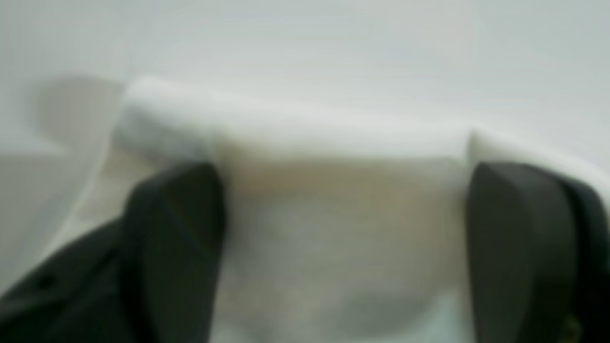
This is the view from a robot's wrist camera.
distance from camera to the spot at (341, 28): 13 centimeters
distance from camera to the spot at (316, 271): 12 centimeters
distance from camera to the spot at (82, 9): 13 centimeters
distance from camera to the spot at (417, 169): 12 centimeters
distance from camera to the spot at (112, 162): 13 centimeters
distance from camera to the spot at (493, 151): 12 centimeters
